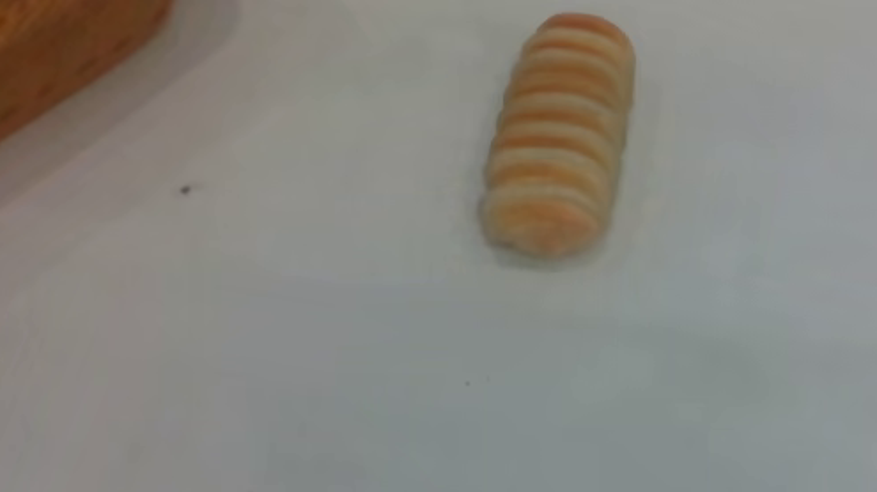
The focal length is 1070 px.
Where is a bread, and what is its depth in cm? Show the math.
Location: (564, 123)
Opposite edges: (498, 124), (622, 147)
Apparent size = √((622 − 498)² + (147 − 124)²) = 126 px
Physical size ≈ 6.0 cm
Depth = focal length × physical size / apparent size = 1070 × 6.0 / 126 = 51.0 cm
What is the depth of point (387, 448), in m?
0.460
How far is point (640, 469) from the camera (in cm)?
46.1
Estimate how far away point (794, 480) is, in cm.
46.3
